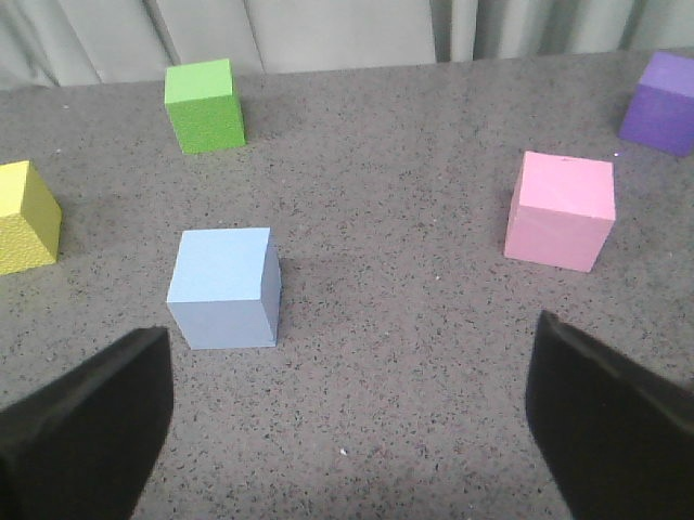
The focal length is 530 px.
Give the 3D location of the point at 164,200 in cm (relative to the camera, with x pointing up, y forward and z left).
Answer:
(3.2, 48.0, 16.5)

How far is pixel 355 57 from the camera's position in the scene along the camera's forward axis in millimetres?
604

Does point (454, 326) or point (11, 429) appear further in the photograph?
point (454, 326)

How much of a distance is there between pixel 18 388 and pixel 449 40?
527 millimetres

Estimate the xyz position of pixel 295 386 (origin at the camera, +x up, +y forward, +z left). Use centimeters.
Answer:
(-10.0, 35.5, 3.5)

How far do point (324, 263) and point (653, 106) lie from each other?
314mm

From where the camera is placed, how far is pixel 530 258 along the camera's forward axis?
40.7cm

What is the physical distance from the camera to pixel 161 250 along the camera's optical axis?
441mm

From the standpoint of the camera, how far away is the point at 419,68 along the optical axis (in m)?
0.600

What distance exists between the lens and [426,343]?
14.56 inches

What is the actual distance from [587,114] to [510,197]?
14.7 cm

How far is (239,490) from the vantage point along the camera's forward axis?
0.314m

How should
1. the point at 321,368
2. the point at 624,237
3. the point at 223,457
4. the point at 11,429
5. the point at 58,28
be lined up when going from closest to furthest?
the point at 11,429 < the point at 223,457 < the point at 321,368 < the point at 624,237 < the point at 58,28

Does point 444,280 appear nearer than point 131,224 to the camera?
Yes

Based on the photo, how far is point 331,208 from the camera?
0.462 meters

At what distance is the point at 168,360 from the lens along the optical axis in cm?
10.0

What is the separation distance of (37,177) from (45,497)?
43.9cm

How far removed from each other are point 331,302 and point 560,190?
0.600ft

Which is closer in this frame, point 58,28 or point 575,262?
point 575,262

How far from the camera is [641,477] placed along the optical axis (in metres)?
0.073

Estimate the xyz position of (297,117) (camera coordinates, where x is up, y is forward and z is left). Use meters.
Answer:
(0.123, 0.552, 0.052)

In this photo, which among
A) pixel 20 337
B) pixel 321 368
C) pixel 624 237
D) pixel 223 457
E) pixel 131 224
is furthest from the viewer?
pixel 131 224
